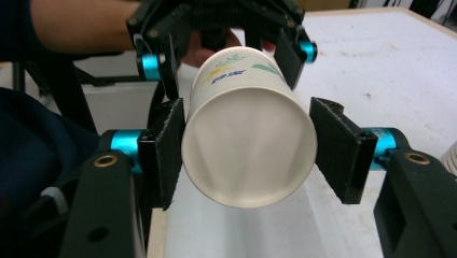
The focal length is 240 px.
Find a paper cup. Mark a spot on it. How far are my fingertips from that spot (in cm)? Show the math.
Where the fingertips would meet: at (246, 142), depth ≈ 11.2 cm
Paper cup: at (249, 142), depth ≈ 8.8 cm
Forward = object depth - fingertip depth = 8.8 - 11.2 = -2.4 cm
Right of the fingertips ≈ -0.1 cm
Down from the fingertips ≈ -0.1 cm
Straight-line distance = sqrt(forward^2 + right^2 + down^2) = sqrt((-2.4)^2 + (-0.1)^2 + (-0.1)^2) = 2.4 cm
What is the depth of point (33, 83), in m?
1.284
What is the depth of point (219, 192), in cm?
9.6
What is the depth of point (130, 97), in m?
1.392
